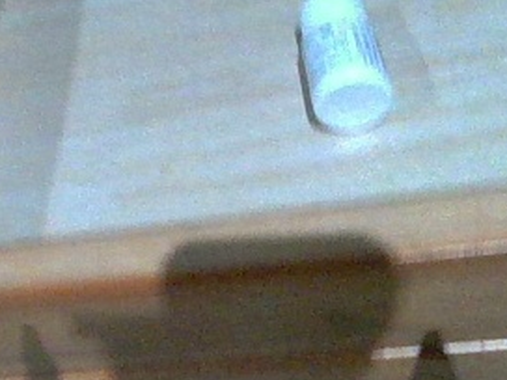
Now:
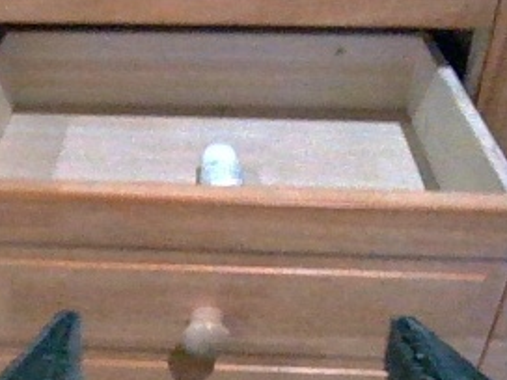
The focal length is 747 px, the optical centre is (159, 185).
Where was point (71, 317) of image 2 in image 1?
on the gripper
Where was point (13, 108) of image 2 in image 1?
out of view
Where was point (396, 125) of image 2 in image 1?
out of view
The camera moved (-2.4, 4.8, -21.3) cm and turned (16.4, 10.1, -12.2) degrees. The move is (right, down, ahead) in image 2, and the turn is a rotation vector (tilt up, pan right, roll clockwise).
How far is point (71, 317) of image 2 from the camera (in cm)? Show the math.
In image 1: it moves with the camera, so can't triangulate
Depth by eye ~ 9.9 cm
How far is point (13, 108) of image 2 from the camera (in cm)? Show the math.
In image 1: out of view, so can't triangulate
Depth by eye ~ 61.6 cm
